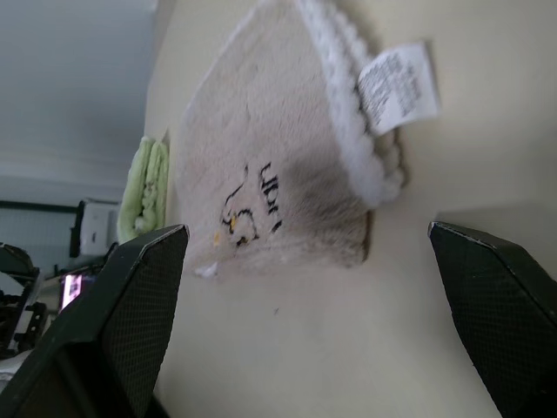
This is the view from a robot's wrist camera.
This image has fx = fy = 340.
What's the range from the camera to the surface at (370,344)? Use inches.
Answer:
I'd say 4.5 in.
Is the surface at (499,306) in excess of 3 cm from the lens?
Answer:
yes
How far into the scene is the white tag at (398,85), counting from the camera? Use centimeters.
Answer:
The depth is 10.7 cm.
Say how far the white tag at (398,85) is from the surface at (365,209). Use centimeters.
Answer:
Around 4.0 cm, point to point.
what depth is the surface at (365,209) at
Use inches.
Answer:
Around 4.5 in.
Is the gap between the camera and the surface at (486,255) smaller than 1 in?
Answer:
no
